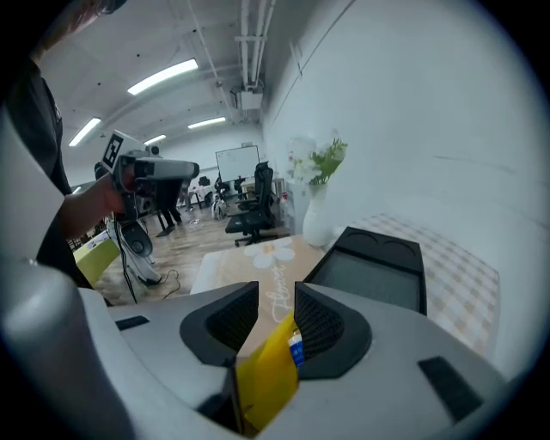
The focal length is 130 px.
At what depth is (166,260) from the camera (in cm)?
170.9

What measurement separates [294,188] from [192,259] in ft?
5.858

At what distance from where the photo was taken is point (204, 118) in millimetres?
3554

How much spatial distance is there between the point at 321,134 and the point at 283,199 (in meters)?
1.509

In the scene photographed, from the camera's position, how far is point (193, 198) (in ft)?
16.027

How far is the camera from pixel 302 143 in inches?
49.47

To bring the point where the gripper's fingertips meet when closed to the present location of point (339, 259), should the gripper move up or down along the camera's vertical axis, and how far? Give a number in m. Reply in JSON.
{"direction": "down", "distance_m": 0.037}

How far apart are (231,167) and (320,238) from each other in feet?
12.535

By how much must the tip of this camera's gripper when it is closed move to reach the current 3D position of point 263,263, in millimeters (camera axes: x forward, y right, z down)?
(277, -31, 81)

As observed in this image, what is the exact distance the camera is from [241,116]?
3.985 meters

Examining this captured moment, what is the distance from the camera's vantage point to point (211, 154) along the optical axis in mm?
4554

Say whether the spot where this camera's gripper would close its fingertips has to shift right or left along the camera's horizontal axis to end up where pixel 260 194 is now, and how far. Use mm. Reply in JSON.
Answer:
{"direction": "left", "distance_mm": 160}

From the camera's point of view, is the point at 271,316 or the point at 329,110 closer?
the point at 271,316

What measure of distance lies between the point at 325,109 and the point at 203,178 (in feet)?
18.277

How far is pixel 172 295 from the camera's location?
1.116m

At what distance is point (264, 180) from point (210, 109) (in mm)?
4258

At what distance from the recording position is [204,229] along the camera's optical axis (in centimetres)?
269.9

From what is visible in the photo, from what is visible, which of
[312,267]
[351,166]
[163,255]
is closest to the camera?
[312,267]

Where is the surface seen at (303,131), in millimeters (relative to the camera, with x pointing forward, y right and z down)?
(1432, 352, -1102)

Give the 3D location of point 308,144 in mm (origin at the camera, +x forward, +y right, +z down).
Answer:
(1260, 347, -803)

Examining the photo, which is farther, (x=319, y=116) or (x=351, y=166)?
(x=319, y=116)

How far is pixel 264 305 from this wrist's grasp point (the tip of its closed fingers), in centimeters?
20.3

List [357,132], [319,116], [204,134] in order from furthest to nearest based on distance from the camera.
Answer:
[204,134]
[319,116]
[357,132]

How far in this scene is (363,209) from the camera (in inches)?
31.30

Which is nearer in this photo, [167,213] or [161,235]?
[161,235]

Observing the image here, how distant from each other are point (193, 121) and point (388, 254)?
5.809 metres

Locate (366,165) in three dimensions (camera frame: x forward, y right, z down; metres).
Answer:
(0.689, 0.574, -0.343)
